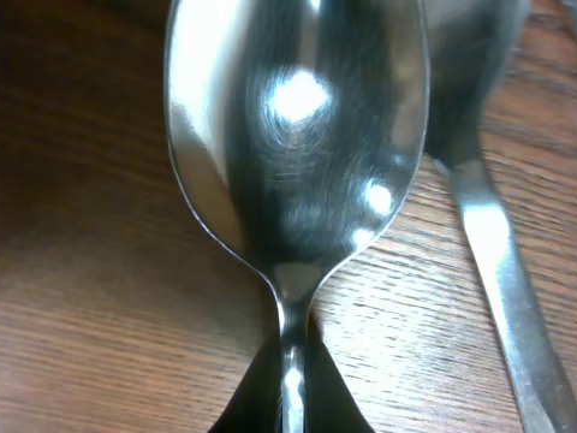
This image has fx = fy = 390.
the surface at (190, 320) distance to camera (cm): 9.2
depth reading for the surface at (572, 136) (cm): 7.5
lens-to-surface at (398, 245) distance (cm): 8.5
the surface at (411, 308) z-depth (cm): 9.2
